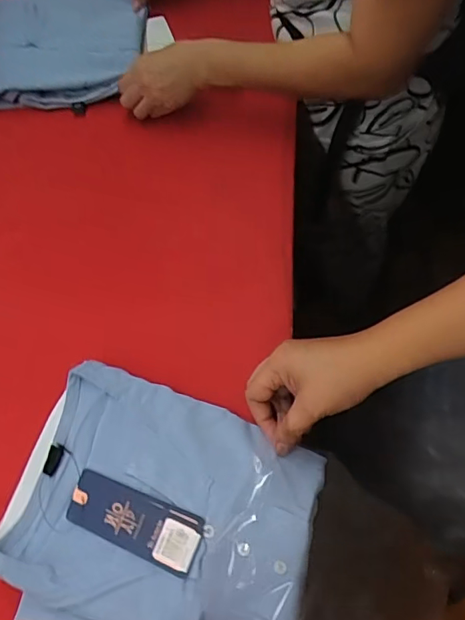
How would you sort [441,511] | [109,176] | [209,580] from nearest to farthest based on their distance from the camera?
[209,580] < [109,176] < [441,511]

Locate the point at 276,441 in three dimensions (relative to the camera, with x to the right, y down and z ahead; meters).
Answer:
(0.040, 0.122, 0.462)

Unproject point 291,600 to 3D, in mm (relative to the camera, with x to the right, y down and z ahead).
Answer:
(47, 233, 397)

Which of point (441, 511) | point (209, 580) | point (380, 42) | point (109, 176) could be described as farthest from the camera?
point (441, 511)

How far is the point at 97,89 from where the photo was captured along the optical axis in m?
0.700

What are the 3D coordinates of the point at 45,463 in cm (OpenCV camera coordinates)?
(-16.9, 13.9, 44.7)

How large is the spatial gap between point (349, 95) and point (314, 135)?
134 mm

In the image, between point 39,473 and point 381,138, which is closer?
point 39,473

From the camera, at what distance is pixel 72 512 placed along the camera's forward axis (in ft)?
1.441

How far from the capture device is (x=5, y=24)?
0.752 metres

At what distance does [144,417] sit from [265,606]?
19.4 cm

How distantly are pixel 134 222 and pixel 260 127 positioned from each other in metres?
0.206

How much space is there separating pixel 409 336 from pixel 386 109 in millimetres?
417

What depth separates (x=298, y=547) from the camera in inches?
16.19

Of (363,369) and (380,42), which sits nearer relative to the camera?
(363,369)

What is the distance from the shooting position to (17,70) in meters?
0.713

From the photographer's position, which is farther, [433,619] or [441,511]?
[441,511]

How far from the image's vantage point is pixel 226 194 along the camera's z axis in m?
0.651

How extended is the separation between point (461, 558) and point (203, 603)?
2.984 feet

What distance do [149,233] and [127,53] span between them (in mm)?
281

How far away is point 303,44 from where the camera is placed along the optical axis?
61.1 centimetres

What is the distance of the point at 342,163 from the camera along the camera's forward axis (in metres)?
0.793

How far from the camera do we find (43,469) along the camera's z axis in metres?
0.445
